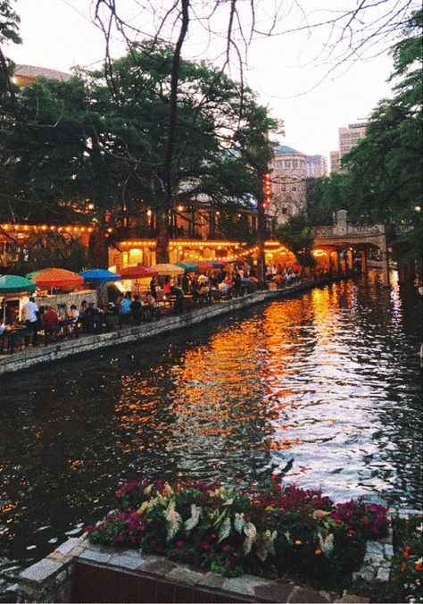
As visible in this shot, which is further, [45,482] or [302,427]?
[302,427]

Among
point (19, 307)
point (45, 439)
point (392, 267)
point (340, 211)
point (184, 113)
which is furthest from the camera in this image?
point (392, 267)

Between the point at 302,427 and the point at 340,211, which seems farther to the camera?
the point at 340,211

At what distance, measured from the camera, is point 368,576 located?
183 inches

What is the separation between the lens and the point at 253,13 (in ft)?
8.71

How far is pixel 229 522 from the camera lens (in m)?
5.06

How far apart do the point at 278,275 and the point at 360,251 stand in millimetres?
30940

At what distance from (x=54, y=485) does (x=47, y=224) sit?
2463cm

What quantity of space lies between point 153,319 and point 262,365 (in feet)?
31.1

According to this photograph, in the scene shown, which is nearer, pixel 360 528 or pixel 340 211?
pixel 360 528

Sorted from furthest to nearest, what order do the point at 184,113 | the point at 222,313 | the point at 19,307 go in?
the point at 222,313, the point at 184,113, the point at 19,307

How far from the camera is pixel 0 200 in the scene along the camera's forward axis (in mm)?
23078

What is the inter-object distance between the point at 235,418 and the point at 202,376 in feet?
14.0

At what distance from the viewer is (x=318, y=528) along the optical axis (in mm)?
4949

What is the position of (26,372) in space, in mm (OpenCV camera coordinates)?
(-5825, 2204, 16875)

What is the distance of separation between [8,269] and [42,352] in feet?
31.5

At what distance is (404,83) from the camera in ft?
86.6

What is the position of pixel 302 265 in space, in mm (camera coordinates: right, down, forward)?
(9228, -3682, 54656)

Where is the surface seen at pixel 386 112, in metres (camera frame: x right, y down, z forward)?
(8.54, -9.23, 26.12)

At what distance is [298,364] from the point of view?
17453 millimetres

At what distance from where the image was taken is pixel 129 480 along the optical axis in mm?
8836

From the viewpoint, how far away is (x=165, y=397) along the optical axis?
14.0 m

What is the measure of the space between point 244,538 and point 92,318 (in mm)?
17289
